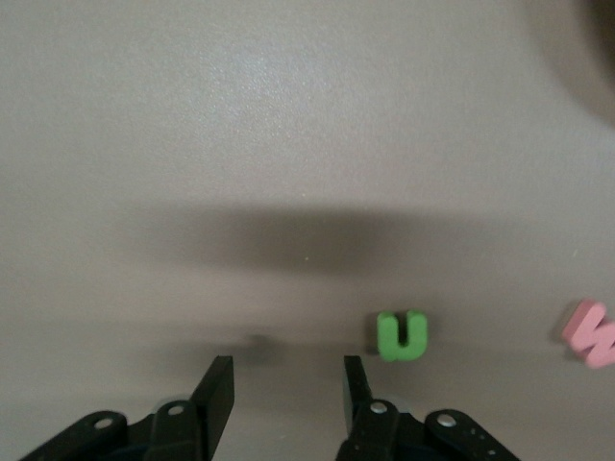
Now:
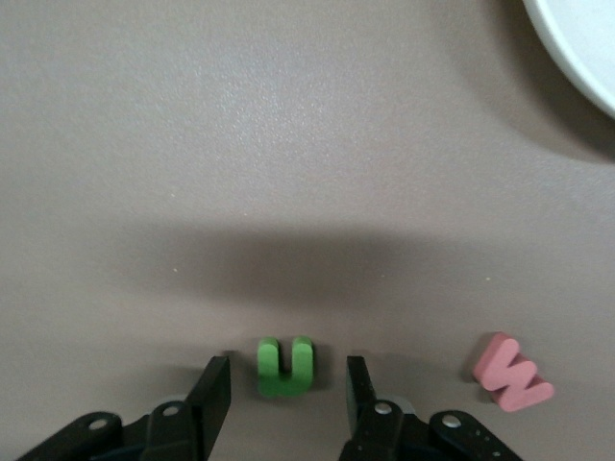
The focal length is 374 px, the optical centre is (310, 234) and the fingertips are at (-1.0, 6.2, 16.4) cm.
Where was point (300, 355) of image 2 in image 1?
[417, 326]
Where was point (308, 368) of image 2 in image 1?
[424, 335]
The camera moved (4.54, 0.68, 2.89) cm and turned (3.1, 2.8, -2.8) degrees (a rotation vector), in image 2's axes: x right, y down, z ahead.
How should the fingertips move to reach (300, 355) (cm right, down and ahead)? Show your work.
Match in image 1: (417, 326)
Lens distortion: small
With the camera's turn undone = (417, 326) rotated by (-3.1, -2.8, 2.8) degrees = (394, 351)
Shift in x = 394 - 300 = 94 px
Pixels from centre = 394 - 310 = 84 px
Depth = (focal length * move right - pixels from centre * move ahead) / shift = (374 * 4.54 - 84 * 2.89) / 94 = (1697.96 - 242.76) / 94 = 1455.2 / 94 = 15.5 cm
Right of the camera = (x - centre x) * depth / focal length = (300 - 310) * 15.5 / 374 = -0.4 cm
Down from the camera = (y - centre y) * depth / focal length = (355 - 234) * 15.5 / 374 = 5.0 cm
Offset = (right, down, depth) - fingertips = (-0.4, 5.0, 15.5) - (-1.0, 6.2, 16.4) = (0.6, -1.2, -0.9) cm
Would the fingertips close on that exact spot? maybe
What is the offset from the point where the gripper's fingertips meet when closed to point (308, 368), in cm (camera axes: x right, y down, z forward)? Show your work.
Match in image 1: (424, 335)
Lens distortion: small
With the camera's turn undone = (424, 335) rotated by (-3.1, -2.8, 2.8) degrees = (400, 361)
Shift in x = 400 - 308 = 92 px
Pixels from centre = 400 - 310 = 90 px
Depth = (focal length * move right - pixels from centre * move ahead) / shift = (374 * 4.54 - 90 * 2.89) / 92 = (1697.96 - 260.1) / 92 = 1437.86 / 92 = 15.6 cm
Right of the camera = (x - centre x) * depth / focal length = (308 - 310) * 15.6 / 374 = -0.1 cm
Down from the camera = (y - centre y) * depth / focal length = (368 - 234) * 15.6 / 374 = 5.6 cm
Offset = (right, down, depth) - fingertips = (-0.1, 5.6, 15.6) - (-1.0, 6.2, 16.4) = (0.9, -0.6, -0.8) cm
Would the fingertips close on that exact spot? yes
